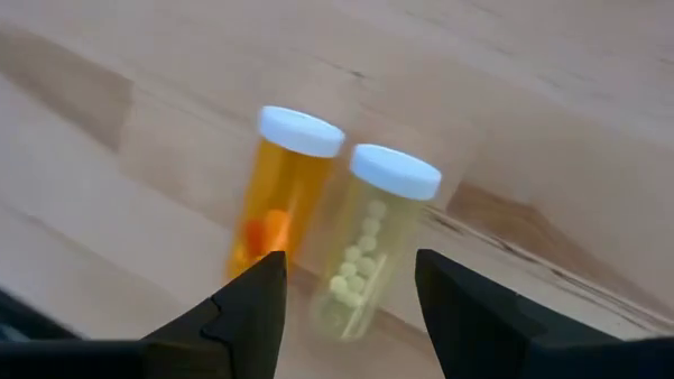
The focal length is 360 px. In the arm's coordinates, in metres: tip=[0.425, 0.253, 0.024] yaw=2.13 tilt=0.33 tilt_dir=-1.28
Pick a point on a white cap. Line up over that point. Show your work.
White cap: at (294, 129)
Spot straight below the gripper: (372, 237)
Error right in the image ~ -0.022 m
Error up in the image ~ 0.038 m
Image right, in the arm's axes = (cos(yaw), sin(yaw)) = (cos(2.13), sin(2.13)) = (-0.531, 0.848)
Image up, in the arm's axes = (-sin(yaw), cos(yaw)) = (-0.848, -0.531)
Move = error right * image right + error up * image up = -0.022 * (-0.531, 0.848) + 0.038 * (-0.848, -0.531) = (-0.021, -0.039) m
Goal = tip + move = (0.425, 0.253) + (-0.021, -0.039) = (0.404, 0.214) m
Length of the move = sqrt((-0.021)**2 + (-0.039)**2) = 0.044 m
Lined up to begin with (within 0.02 m)? 0.044 >= 0.02, so no
